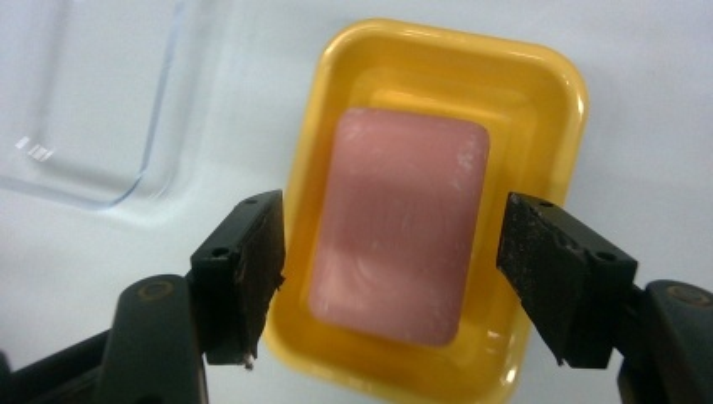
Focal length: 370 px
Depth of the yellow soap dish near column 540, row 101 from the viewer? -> 12.8 cm
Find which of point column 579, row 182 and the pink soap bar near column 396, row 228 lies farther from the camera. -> point column 579, row 182
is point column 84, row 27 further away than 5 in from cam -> yes
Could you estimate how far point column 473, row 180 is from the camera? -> 11.8 cm
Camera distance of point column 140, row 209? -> 18.3 cm
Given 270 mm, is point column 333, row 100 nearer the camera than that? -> yes
